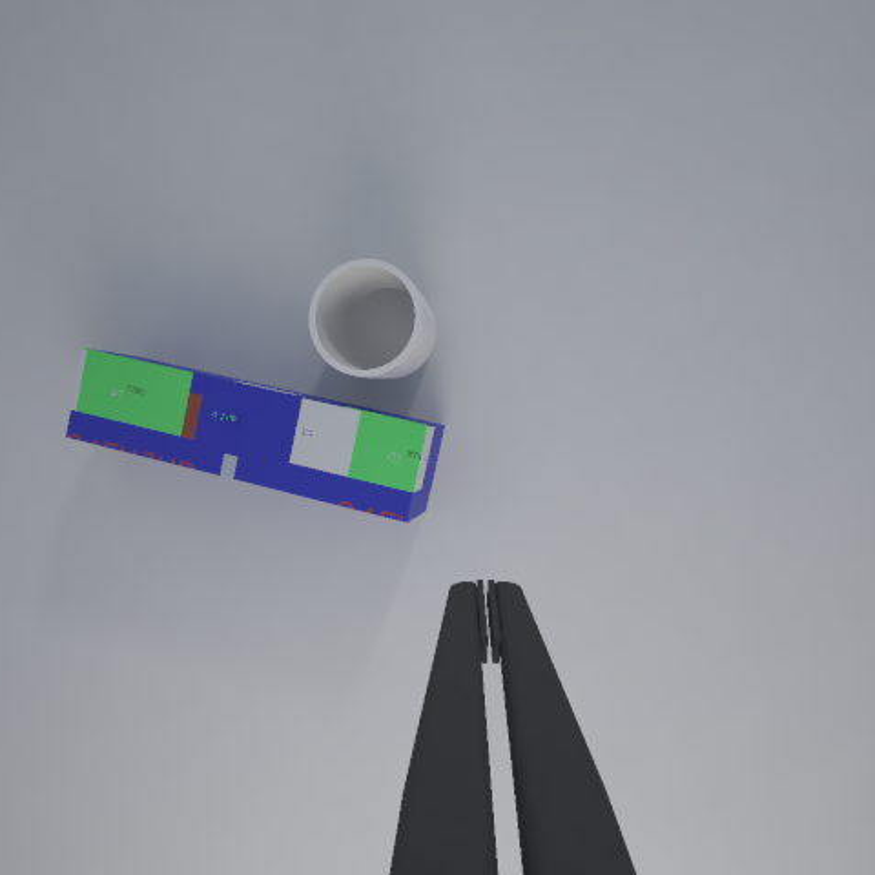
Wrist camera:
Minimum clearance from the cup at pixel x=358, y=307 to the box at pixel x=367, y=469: 17 millimetres
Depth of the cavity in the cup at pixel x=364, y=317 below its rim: 49 millimetres
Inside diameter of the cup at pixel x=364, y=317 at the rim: 56 millimetres
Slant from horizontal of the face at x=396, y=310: 0°
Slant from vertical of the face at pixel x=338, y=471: 90°
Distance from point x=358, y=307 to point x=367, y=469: 110 millimetres
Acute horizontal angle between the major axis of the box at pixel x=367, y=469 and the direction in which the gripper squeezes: 12°
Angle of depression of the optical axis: 80°
